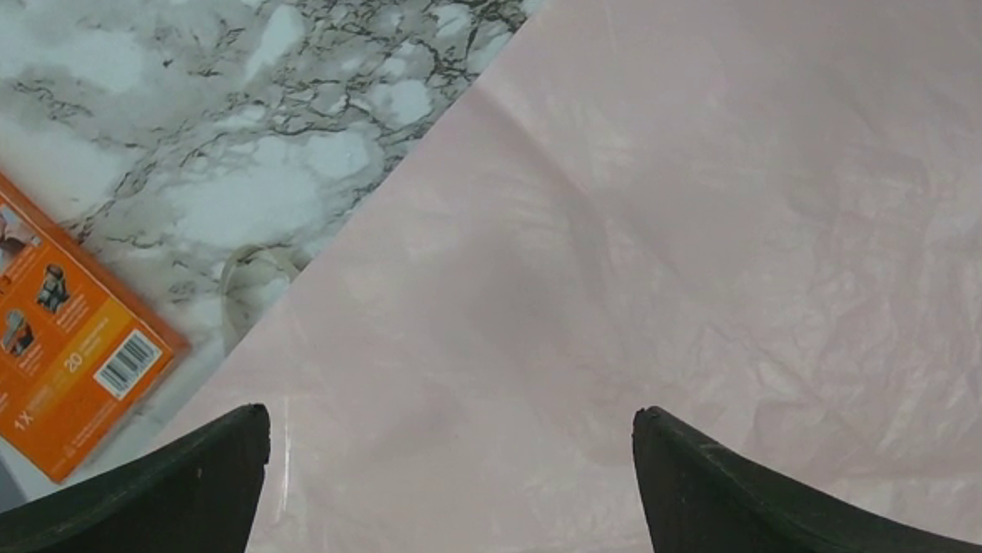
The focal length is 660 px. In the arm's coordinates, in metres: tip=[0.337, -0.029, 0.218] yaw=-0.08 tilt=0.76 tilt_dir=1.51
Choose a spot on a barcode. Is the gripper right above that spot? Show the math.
Barcode: at (134, 356)
Where the gripper would land: (469, 332)
Error right in the picture ≈ -0.169 m
Error up in the picture ≈ -0.011 m
Picture right, in the arm's axes = (cos(yaw), sin(yaw)) = (cos(-0.08), sin(-0.08)) = (0.997, -0.080)
Picture up, in the arm's axes = (-sin(yaw), cos(yaw)) = (0.080, 0.997)
Move = error right × picture right + error up × picture up = -0.169 × (0.997, -0.080) + (-0.011) × (0.080, 0.997) = (-0.169, 0.003) m
Target = tip + move = (0.337, -0.029) + (-0.169, 0.003) = (0.168, -0.026) m
Length of the move = √((-0.169)² + 0.003²) = 0.169 m
Lined up (within 0.02 m)? 0.169 ≥ 0.02, so no
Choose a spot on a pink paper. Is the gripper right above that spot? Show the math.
Pink paper: at (713, 201)
Where the gripper would land: (469, 332)
Error right in the picture ≈ 0.125 m
Error up in the picture ≈ 0.068 m
Picture right, in the arm's axes = (cos(yaw), sin(yaw)) = (cos(-0.08), sin(-0.08)) = (0.997, -0.080)
Picture up, in the arm's axes = (-sin(yaw), cos(yaw)) = (0.080, 0.997)
Move = error right × picture right + error up × picture up = 0.125 × (0.997, -0.080) + 0.068 × (0.080, 0.997) = (0.130, 0.058) m
Target = tip + move = (0.337, -0.029) + (0.130, 0.058) = (0.467, 0.029) m
Length of the move = √(0.130² + 0.058²) = 0.142 m
Lined up (within 0.02 m)? 0.142 ≥ 0.02, so no
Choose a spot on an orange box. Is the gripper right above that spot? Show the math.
Orange box: at (49, 348)
Where the gripper would land: (469, 332)
Error right in the picture ≈ -0.212 m
Error up in the picture ≈ -0.006 m
Picture right, in the arm's axes = (cos(yaw), sin(yaw)) = (cos(-0.08), sin(-0.08)) = (0.997, -0.080)
Picture up, in the arm's axes = (-sin(yaw), cos(yaw)) = (0.080, 0.997)
Move = error right × picture right + error up × picture up = -0.212 × (0.997, -0.080) + (-0.006) × (0.080, 0.997) = (-0.212, 0.011) m
Target = tip + move = (0.337, -0.029) + (-0.212, 0.011) = (0.125, -0.018) m
Length of the move = √((-0.212)² + 0.011²) = 0.212 m
Lined up (within 0.02 m)? 0.212 ≥ 0.02, so no
